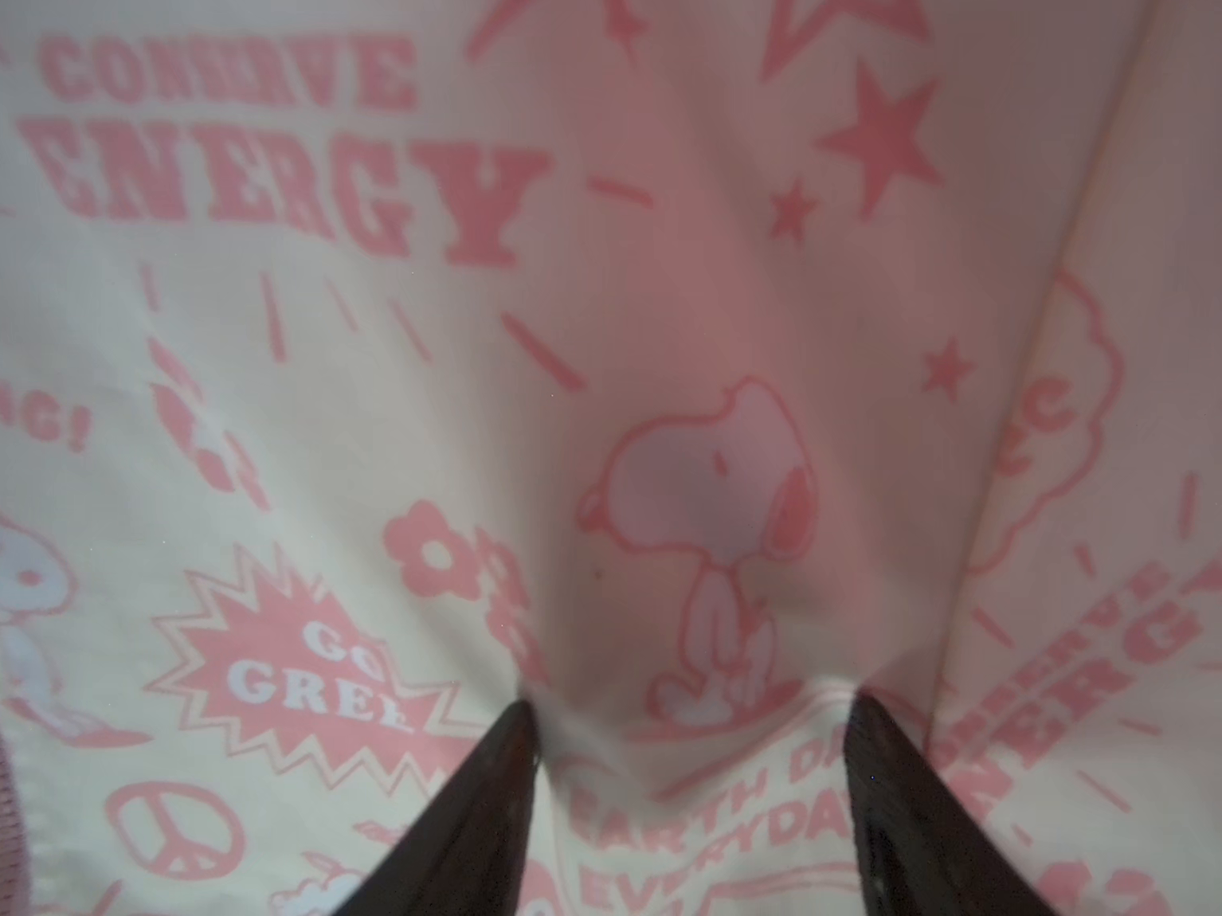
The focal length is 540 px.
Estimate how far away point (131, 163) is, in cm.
6.5
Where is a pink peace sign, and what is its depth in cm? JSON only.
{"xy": [165, 851], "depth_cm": 12.2}
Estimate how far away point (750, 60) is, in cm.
6.3
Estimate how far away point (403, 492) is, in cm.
8.2
